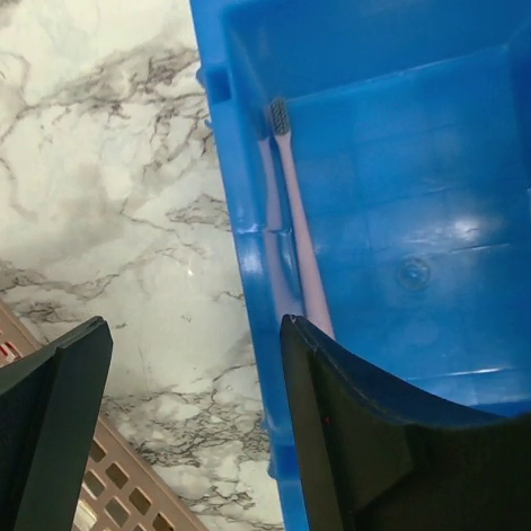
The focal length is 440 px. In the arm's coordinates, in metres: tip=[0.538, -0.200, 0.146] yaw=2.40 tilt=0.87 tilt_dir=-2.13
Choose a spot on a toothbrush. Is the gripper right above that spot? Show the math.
Toothbrush: pixel (313, 292)
Where the gripper would land: (246, 294)
Offset right in the image ~ 0.040 m
Offset up in the image ~ 0.002 m
Image right, in the arm's axes = (cos(yaw), sin(yaw)) = (cos(2.40), sin(2.40)) = (-0.737, 0.675)
Image up, in the arm's axes = (-sin(yaw), cos(yaw)) = (-0.675, -0.737)
Move = offset right * image right + offset up * image up = 0.040 * (-0.737, 0.675) + 0.002 * (-0.675, -0.737) = (-0.031, 0.026) m
Target = tip + move = (0.538, -0.200) + (-0.031, 0.026) = (0.507, -0.174) m
Distance to move = sqrt((-0.031)**2 + 0.026**2) = 0.040 m
Lined up (within 0.02 m)? 0.040 >= 0.02, so no
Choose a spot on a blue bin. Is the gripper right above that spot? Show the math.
Blue bin: pixel (431, 99)
Where the gripper would land: (246, 294)
Offset right in the image ~ 0.102 m
Offset up in the image ~ 0.106 m
Image right, in the arm's axes = (cos(yaw), sin(yaw)) = (cos(2.40), sin(2.40)) = (-0.737, 0.675)
Image up, in the arm's axes = (-sin(yaw), cos(yaw)) = (-0.675, -0.737)
Move = offset right * image right + offset up * image up = 0.102 * (-0.737, 0.675) + 0.106 * (-0.675, -0.737) = (-0.147, -0.009) m
Target = tip + move = (0.538, -0.200) + (-0.147, -0.009) = (0.391, -0.209) m
Distance to move = sqrt((-0.147)**2 + (-0.009)**2) = 0.147 m
Lined up (within 0.02 m)? 0.147 >= 0.02, so no
